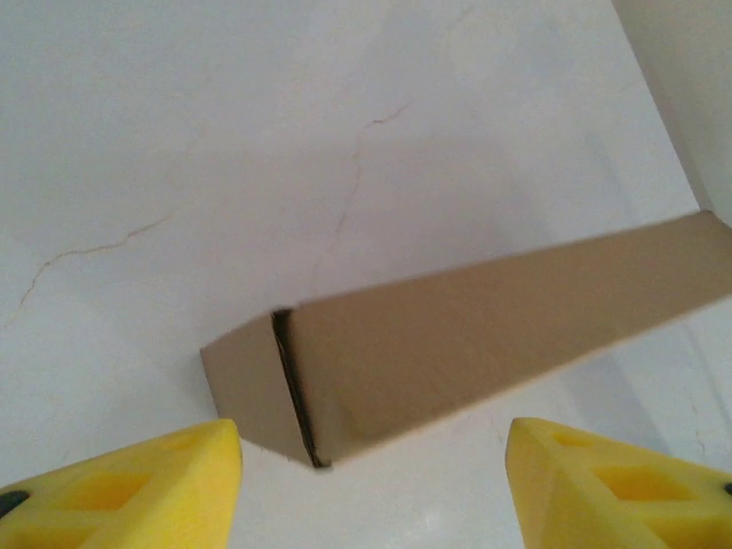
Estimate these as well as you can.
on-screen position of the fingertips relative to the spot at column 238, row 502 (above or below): above
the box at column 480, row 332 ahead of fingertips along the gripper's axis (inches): 2.3
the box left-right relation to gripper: right
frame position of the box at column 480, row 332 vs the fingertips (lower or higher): higher
